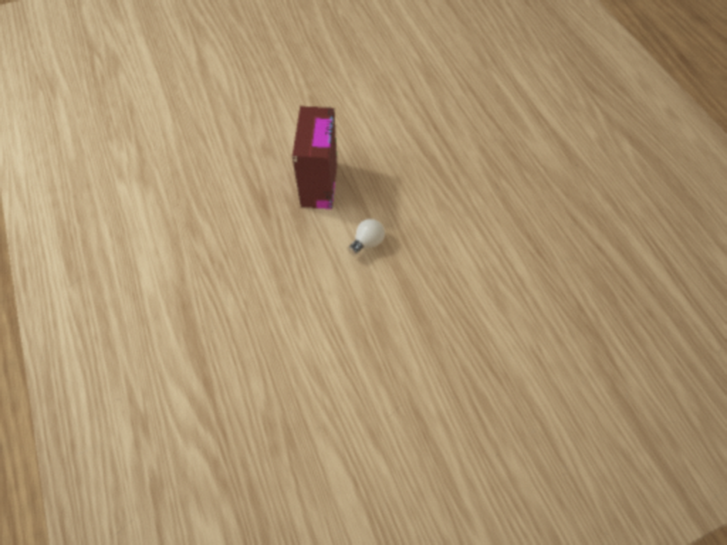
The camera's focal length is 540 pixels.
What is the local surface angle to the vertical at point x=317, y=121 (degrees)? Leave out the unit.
90
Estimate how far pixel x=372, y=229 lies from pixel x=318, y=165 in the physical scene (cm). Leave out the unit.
9.0
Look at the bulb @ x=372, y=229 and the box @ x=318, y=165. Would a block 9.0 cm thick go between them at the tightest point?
No.
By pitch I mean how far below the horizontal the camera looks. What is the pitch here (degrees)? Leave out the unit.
62
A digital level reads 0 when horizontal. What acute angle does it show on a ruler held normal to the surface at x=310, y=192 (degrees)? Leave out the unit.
0
